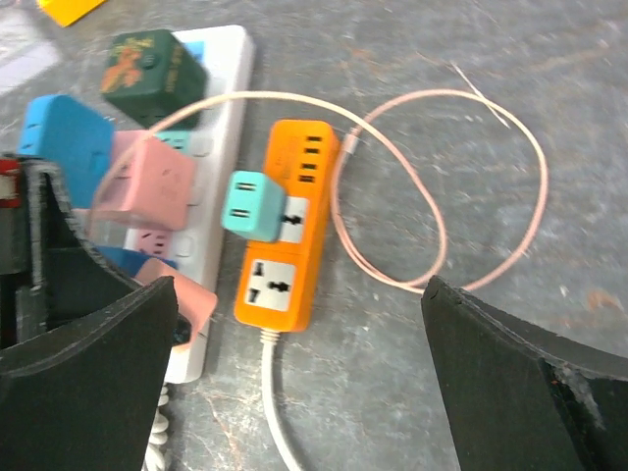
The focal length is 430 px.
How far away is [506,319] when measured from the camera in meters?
0.10

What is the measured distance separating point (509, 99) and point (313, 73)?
0.16 m

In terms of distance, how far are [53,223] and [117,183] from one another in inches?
4.60

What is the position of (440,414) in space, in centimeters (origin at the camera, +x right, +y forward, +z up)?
(8.5, 28.5, -12.0)

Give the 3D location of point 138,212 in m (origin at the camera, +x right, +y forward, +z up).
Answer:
(-0.120, 0.286, 0.016)

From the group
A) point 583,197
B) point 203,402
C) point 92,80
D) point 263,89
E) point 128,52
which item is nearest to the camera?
point 583,197

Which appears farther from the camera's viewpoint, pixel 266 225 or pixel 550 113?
pixel 550 113

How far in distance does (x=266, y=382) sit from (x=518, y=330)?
9.67 inches

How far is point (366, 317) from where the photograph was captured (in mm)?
312

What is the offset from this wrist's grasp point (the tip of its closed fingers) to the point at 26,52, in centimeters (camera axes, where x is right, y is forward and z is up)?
(-10.7, 1.2, 8.9)

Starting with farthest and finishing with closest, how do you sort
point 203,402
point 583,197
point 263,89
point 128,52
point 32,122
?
point 263,89, point 203,402, point 128,52, point 583,197, point 32,122

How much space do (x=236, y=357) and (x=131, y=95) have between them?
21.3cm

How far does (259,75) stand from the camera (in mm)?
382

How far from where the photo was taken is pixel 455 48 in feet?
1.10

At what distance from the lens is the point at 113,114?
423 mm

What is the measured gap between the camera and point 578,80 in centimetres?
30.4

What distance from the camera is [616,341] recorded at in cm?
26.6

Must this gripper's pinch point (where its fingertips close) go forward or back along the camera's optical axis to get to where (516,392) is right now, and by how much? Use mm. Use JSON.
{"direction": "back", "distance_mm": 64}

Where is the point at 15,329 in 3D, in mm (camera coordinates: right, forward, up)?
(-126, 174, -40)

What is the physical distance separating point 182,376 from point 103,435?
23.5 cm

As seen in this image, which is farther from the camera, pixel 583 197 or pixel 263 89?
pixel 263 89

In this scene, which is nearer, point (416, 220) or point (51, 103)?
point (51, 103)

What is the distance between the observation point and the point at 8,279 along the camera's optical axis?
0.572ft

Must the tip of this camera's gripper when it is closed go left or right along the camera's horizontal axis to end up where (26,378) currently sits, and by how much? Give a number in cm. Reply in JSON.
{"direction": "left", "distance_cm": 4.1}

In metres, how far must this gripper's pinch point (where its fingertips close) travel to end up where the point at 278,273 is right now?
0.16

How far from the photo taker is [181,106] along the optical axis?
324mm

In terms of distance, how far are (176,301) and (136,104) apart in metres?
0.22
